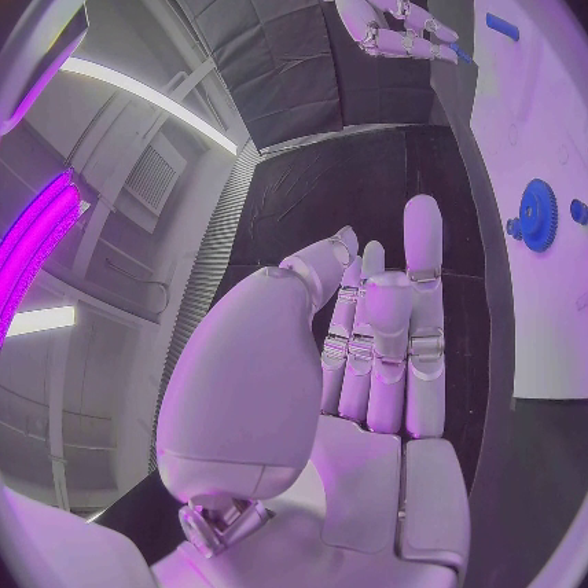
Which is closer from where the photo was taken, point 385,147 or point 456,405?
point 456,405

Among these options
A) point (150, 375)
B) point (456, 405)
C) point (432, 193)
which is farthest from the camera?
point (150, 375)

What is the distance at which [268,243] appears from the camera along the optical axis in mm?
1041

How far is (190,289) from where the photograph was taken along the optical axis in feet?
4.520

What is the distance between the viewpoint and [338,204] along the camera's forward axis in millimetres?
907

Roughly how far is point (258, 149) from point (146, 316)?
1.540 m

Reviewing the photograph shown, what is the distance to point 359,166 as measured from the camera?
92.0 cm

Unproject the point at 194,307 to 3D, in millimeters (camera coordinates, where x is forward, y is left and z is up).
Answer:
(1276, 740, -70)

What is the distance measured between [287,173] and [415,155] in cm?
79.4

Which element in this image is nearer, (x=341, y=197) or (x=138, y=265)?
(x=341, y=197)

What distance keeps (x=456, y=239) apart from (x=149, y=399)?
7.380ft

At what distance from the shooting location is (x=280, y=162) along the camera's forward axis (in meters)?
1.250

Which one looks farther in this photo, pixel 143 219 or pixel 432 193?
pixel 143 219

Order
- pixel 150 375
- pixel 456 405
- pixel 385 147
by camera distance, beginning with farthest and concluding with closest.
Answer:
pixel 150 375 > pixel 385 147 > pixel 456 405

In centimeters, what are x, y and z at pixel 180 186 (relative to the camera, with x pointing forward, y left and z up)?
(161.9, 116.8, 89.7)

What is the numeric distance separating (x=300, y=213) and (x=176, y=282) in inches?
47.81

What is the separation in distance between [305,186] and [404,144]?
622 mm

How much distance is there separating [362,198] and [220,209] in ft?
3.833

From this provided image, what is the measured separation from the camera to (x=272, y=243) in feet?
3.370

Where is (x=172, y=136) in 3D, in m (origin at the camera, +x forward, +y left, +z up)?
(1.566, 1.356, 1.409)

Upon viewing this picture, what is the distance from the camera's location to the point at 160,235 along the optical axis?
151.9 cm

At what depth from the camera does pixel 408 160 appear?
2.611 feet

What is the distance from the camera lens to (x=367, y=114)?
3.072 feet
